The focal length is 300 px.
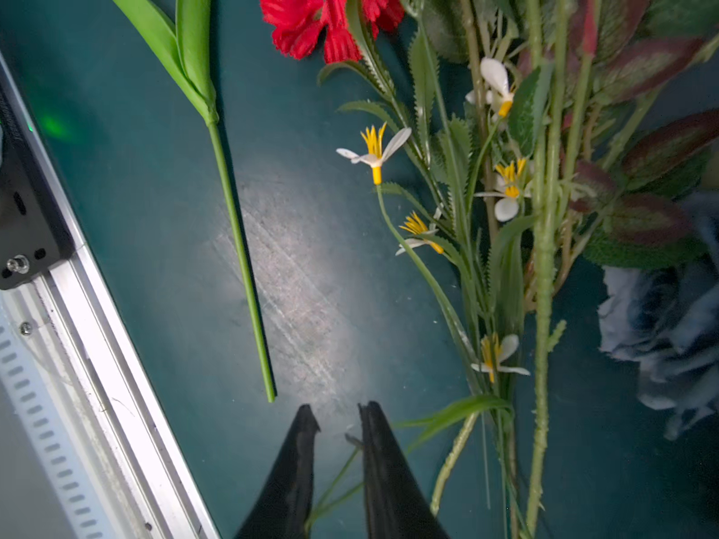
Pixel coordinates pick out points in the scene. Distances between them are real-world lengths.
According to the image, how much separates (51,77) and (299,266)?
209 millimetres

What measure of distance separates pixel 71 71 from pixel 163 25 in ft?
0.266

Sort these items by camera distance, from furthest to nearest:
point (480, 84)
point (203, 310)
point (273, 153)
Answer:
1. point (203, 310)
2. point (273, 153)
3. point (480, 84)

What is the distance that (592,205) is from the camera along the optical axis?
0.144 m

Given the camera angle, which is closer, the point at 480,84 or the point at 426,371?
the point at 480,84

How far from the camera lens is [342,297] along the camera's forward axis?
0.188m

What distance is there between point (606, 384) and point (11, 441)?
440 mm

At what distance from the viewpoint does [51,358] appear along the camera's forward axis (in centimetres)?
21.8

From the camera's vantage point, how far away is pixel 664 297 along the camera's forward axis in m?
0.157

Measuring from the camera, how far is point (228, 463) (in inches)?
8.56

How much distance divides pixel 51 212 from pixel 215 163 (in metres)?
0.129

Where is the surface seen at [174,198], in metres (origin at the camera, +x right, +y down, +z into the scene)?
(-0.123, -0.044, 0.188)

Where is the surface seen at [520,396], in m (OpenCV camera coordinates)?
(0.092, 0.068, 0.188)

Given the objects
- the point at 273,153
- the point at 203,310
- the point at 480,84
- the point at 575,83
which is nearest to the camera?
the point at 575,83

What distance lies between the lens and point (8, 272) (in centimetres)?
20.2

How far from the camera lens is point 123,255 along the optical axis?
0.198 metres

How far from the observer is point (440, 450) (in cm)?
19.8

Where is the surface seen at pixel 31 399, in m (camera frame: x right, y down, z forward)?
(-0.268, 0.100, 0.226)

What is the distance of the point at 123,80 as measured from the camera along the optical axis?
178 millimetres

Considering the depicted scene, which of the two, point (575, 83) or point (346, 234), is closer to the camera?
point (575, 83)

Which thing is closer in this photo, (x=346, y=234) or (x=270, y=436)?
(x=346, y=234)

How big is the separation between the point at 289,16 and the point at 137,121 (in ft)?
0.387

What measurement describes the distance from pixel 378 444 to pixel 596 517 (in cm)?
19.7
